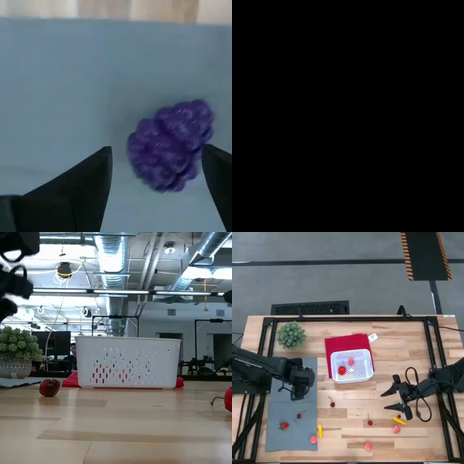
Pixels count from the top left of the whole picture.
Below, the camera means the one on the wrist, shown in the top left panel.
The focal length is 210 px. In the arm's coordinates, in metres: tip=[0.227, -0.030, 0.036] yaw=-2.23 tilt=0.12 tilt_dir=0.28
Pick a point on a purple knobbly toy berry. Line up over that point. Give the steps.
Purple knobbly toy berry: pixel (173, 145)
Going straight down, the gripper lands at: (156, 135)
Offset right in the picture ≈ 0.011 m
Offset up in the picture ≈ -0.006 m
Picture right, in the arm's axes = (cos(yaw), sin(yaw)) = (cos(-2.23), sin(-2.23)) = (-0.612, -0.790)
Picture up, in the arm's axes = (-sin(yaw), cos(yaw)) = (0.790, -0.612)
Move = offset right × picture right + offset up × picture up = 0.011 × (-0.612, -0.790) + (-0.006) × (0.790, -0.612) = (-0.011, -0.005) m
Target = tip + move = (0.227, -0.030) + (-0.011, -0.005) = (0.216, -0.035) m
Length of the move = √((-0.011)² + (-0.005)²) = 0.012 m
Lined up already (within 0.02 m)? 0.012 < 0.02, so yes
